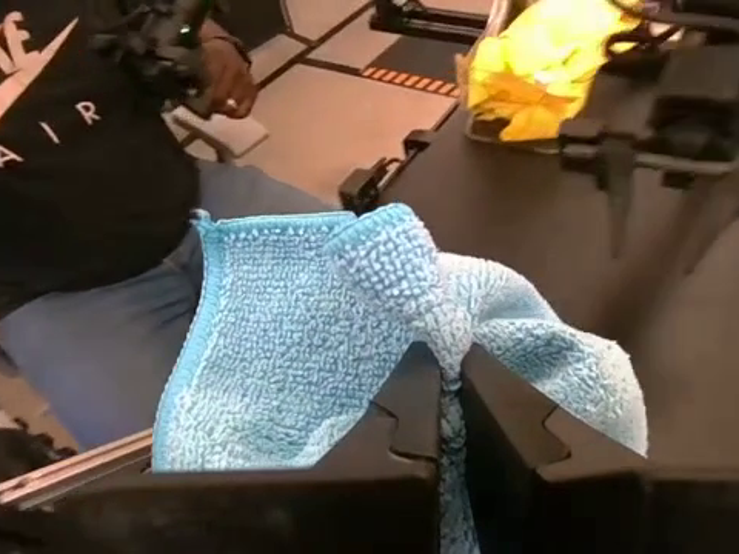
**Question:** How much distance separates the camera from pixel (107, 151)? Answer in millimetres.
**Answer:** 655

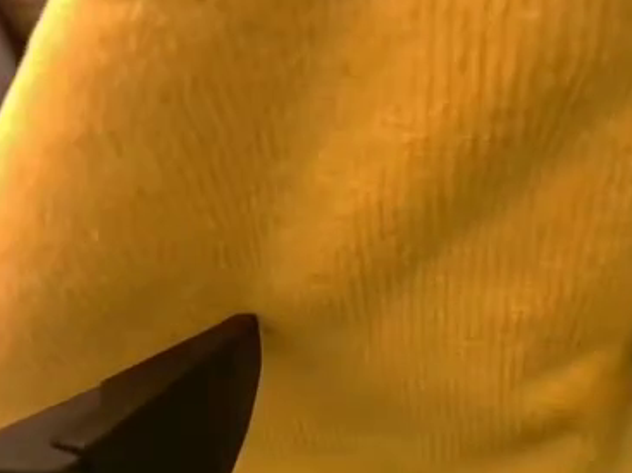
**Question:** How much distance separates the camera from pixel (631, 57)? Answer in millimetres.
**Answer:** 80

